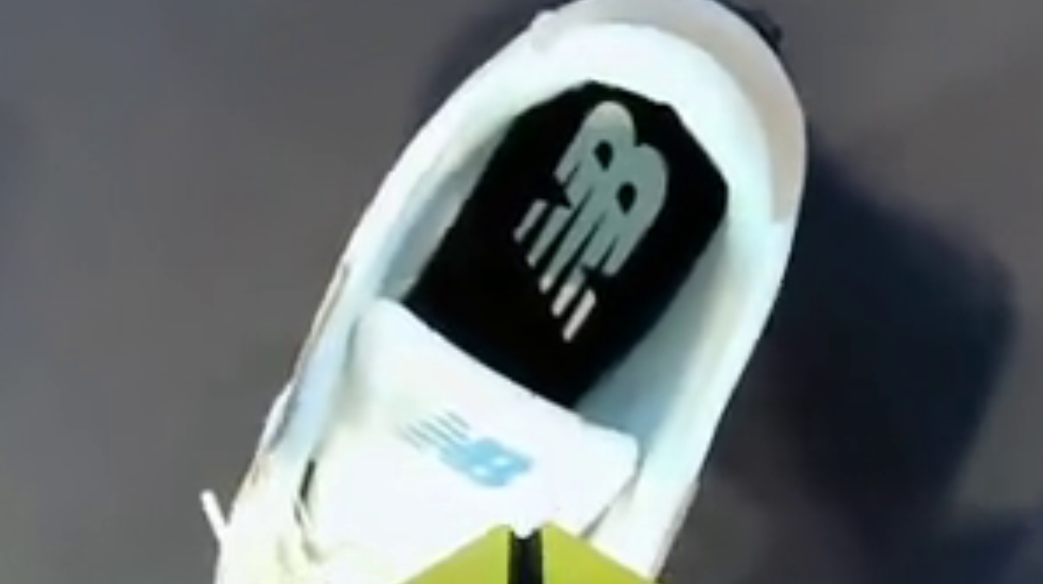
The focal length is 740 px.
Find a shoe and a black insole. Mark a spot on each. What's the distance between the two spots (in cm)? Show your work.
Shoe: pixel (547, 305), depth ≈ 19.9 cm
Black insole: pixel (586, 225), depth ≈ 19.5 cm
Offset in the image plane ≈ 2.4 cm
Depth offset = 19.9 - 19.5 = 0.4 cm
Total distance = √(offset in the image plane² + depth offset²) = √(2.4² + 0.4²) = 2.4 cm
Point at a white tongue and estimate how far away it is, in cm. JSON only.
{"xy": [439, 452], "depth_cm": 13.8}
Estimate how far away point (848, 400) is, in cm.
23.2
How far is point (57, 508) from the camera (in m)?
0.271
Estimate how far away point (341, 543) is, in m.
0.148
